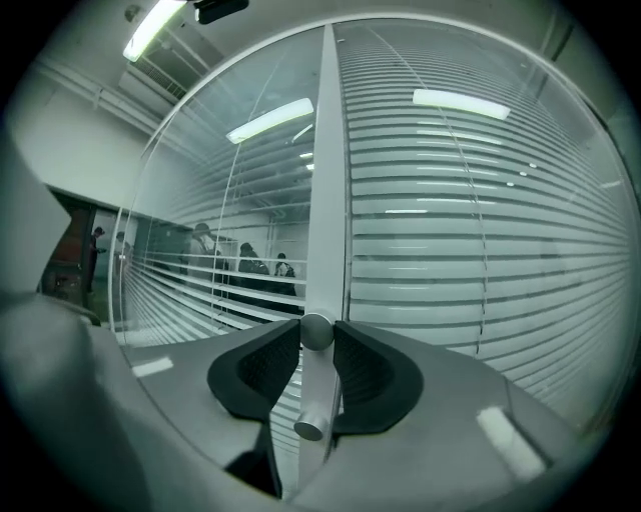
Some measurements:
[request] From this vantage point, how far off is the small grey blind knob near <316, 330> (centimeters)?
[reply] 10.8cm.
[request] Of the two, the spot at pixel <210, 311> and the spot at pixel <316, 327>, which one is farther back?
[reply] The spot at pixel <210, 311>.
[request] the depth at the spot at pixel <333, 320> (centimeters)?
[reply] 11.1cm.
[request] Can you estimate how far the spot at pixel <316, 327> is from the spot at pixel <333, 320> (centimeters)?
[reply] 1.3cm.
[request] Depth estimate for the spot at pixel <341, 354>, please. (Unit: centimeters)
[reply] 9.8cm.
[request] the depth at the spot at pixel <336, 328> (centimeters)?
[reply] 10.3cm.
